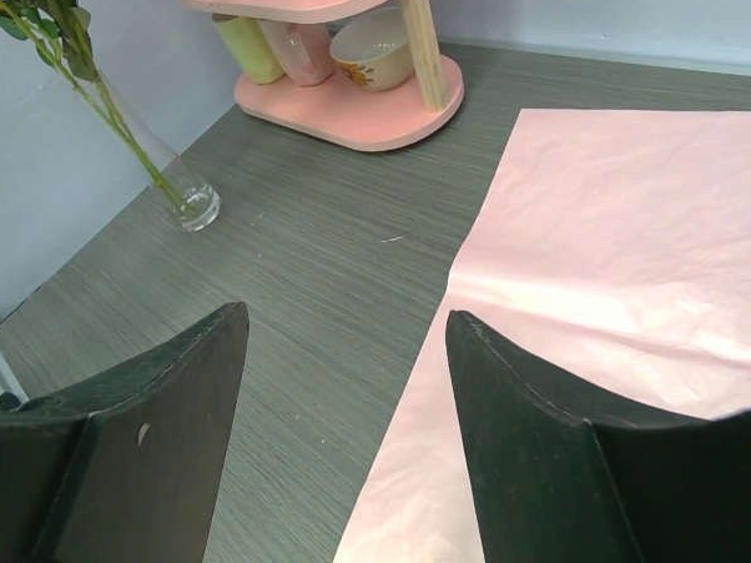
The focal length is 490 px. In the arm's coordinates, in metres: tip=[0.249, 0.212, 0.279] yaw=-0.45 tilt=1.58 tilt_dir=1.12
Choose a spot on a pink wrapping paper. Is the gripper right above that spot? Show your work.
Pink wrapping paper: at (605, 254)
Going straight down, the gripper lands at: (474, 520)
Offset right in the image ≈ 0.143 m
Offset up in the image ≈ 0.196 m
Image right, in the arm's axes = (cos(yaw), sin(yaw)) = (cos(-0.45), sin(-0.45)) = (0.900, -0.435)
Image up, in the arm's axes = (-sin(yaw), cos(yaw)) = (0.435, 0.900)
Move = offset right * image right + offset up * image up = 0.143 * (0.900, -0.435) + 0.196 * (0.435, 0.900) = (0.214, 0.114) m
Goal = tip + move = (0.249, 0.212) + (0.214, 0.114) = (0.463, 0.326) m
Length of the move = sqrt(0.214^2 + 0.114^2) = 0.242 m
Lined up (within 0.02 m)? 0.242 >= 0.02, so no
